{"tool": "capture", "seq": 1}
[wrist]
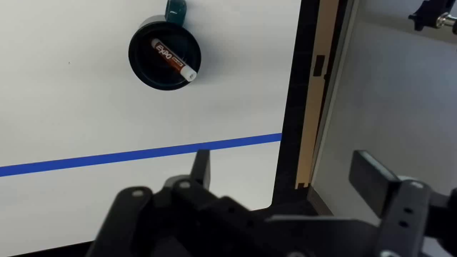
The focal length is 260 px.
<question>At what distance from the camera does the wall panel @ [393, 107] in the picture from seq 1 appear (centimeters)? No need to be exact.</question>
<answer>108 cm</answer>
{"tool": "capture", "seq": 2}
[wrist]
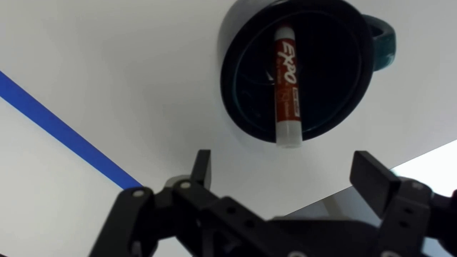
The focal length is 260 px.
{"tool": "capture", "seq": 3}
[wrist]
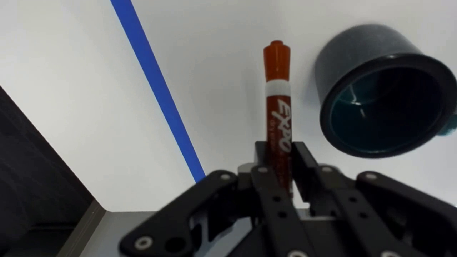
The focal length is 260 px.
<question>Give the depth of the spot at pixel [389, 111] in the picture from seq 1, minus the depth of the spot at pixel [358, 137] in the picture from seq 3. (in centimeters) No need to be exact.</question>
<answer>85 cm</answer>
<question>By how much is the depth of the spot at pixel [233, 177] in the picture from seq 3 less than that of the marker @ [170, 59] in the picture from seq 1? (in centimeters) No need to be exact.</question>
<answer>28 cm</answer>
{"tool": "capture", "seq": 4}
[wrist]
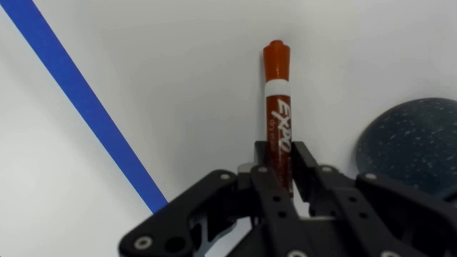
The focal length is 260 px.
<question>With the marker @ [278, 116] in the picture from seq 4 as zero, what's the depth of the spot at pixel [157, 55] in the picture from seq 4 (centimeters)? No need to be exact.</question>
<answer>3 cm</answer>
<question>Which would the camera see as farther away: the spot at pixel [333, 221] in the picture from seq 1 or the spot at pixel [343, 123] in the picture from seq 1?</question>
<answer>the spot at pixel [343, 123] in the picture from seq 1</answer>
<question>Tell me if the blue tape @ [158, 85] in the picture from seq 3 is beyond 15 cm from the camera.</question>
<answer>yep</answer>
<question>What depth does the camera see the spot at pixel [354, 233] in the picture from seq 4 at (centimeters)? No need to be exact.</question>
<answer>8 cm</answer>
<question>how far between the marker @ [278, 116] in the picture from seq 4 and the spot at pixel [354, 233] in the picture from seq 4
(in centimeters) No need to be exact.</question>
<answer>9 cm</answer>
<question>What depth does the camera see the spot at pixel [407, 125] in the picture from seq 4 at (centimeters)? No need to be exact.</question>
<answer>18 cm</answer>
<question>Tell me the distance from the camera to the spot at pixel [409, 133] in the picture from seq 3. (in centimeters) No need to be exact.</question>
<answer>23 cm</answer>
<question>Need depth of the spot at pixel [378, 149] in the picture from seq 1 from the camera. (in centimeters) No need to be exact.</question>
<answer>118 cm</answer>
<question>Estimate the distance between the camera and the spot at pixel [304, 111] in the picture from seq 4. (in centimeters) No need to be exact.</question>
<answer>20 cm</answer>
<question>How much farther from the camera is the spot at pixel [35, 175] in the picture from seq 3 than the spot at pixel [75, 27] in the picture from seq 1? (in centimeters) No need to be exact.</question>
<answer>131 cm</answer>
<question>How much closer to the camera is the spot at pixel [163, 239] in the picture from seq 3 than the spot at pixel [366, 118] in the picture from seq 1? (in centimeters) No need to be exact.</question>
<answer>114 cm</answer>
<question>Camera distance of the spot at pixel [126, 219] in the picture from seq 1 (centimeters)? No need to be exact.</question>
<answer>9 cm</answer>
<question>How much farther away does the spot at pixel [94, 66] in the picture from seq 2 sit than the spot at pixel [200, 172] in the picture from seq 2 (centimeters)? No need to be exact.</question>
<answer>11 cm</answer>
